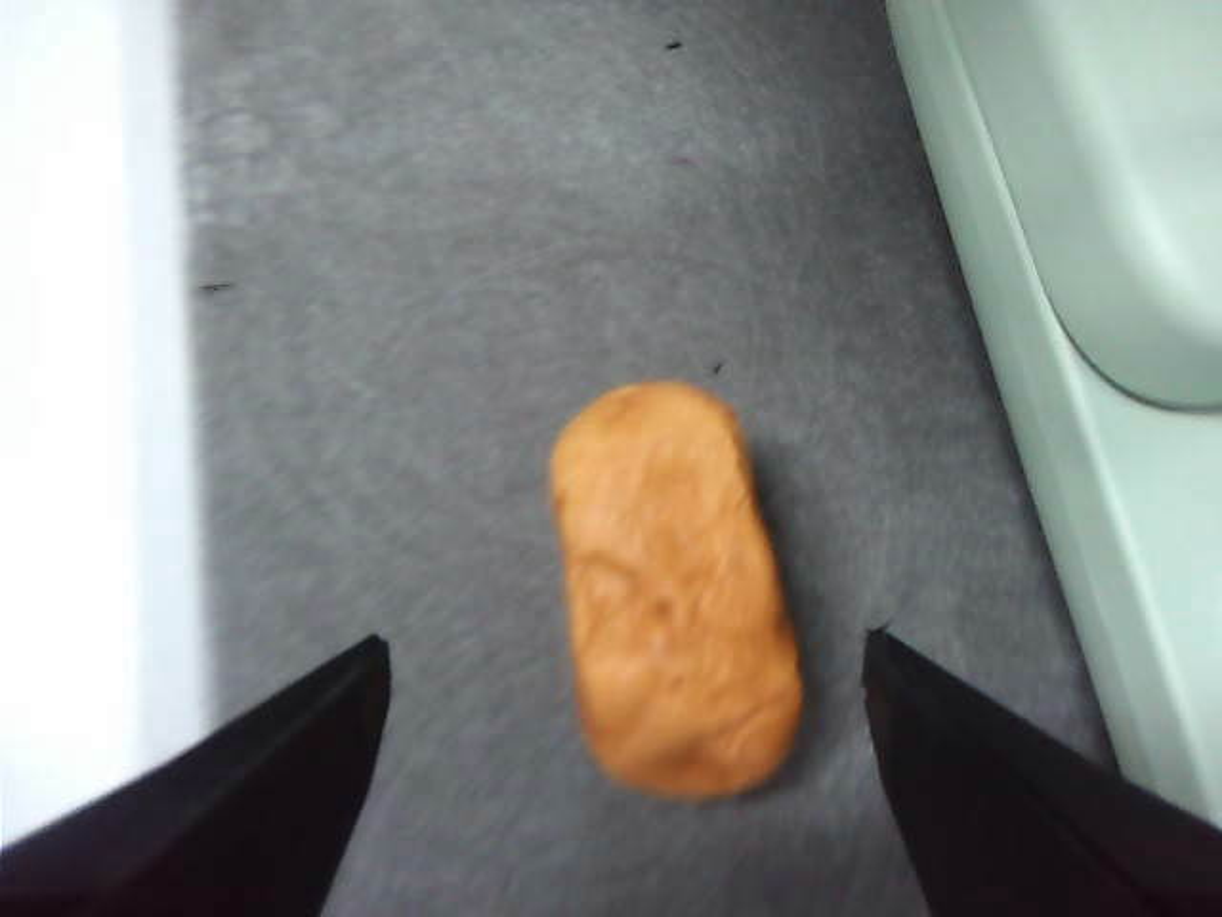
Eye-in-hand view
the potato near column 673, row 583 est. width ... 4.7 cm
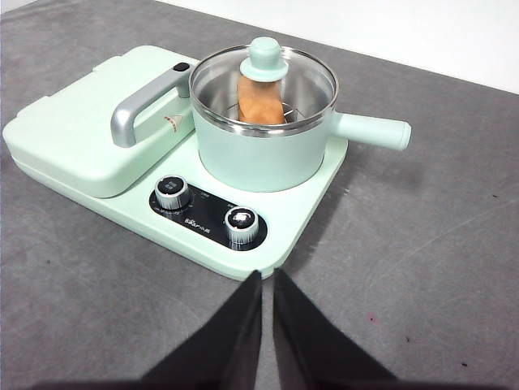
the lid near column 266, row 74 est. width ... 10.1 cm
